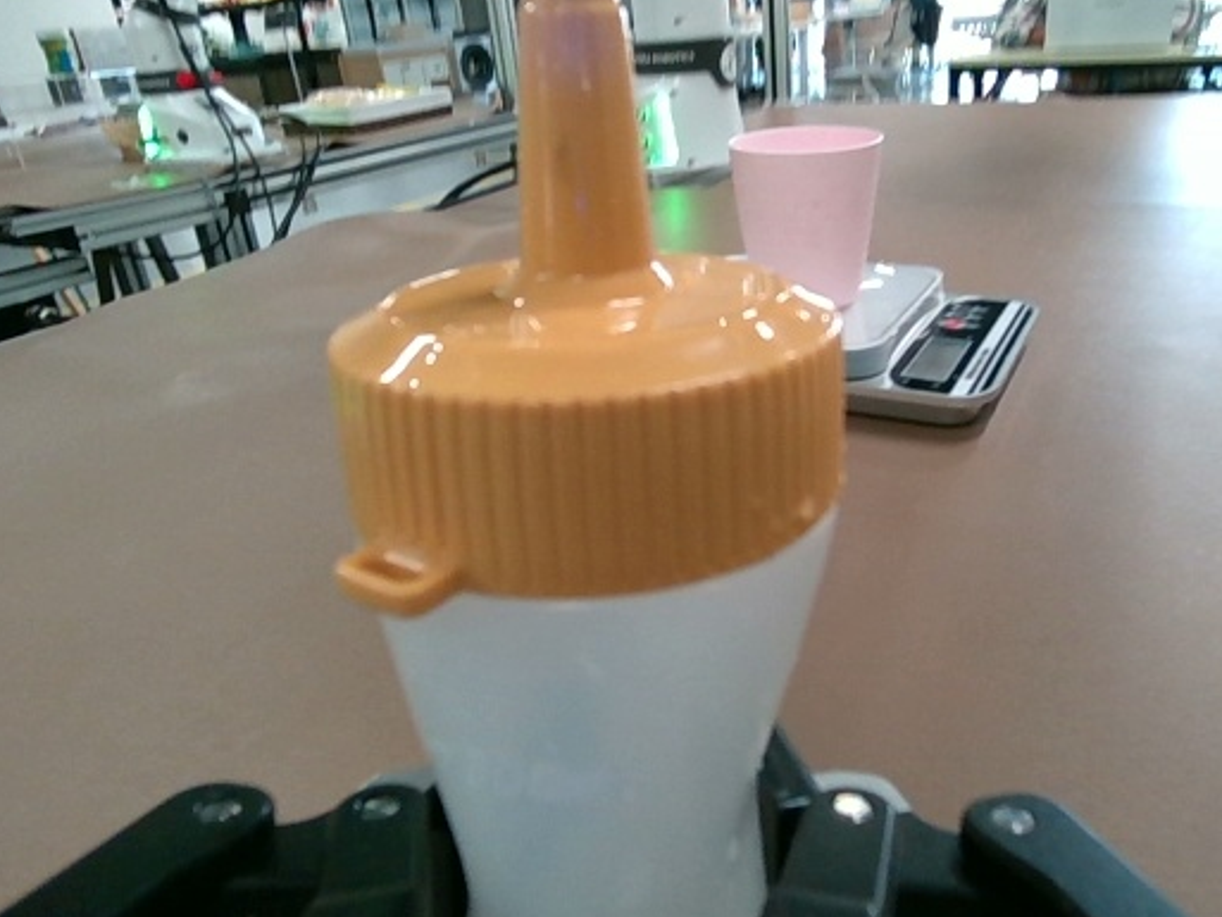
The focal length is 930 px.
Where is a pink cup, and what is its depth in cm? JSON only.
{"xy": [801, 179], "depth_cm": 43.0}
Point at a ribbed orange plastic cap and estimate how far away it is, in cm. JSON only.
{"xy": [591, 415], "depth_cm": 7.0}
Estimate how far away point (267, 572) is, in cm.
35.0
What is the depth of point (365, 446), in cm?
7.7
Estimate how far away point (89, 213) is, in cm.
129.4
